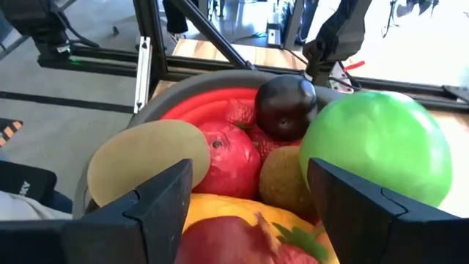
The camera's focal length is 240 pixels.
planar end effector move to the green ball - Right by 5.9 cm and up by 0.9 cm
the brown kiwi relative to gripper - Right by 2.5 cm, down by 4.0 cm and forward by 5.2 cm
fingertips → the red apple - 7.2 cm
